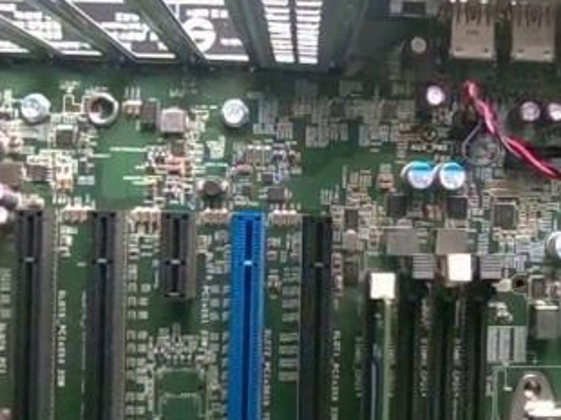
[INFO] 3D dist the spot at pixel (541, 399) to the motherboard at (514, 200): 6.3 cm
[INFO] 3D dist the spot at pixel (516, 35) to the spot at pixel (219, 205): 10.1 cm
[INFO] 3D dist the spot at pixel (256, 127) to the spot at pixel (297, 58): 2.9 cm
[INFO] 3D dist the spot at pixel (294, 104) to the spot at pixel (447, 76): 4.8 cm
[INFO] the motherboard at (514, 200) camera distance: 21.5 cm
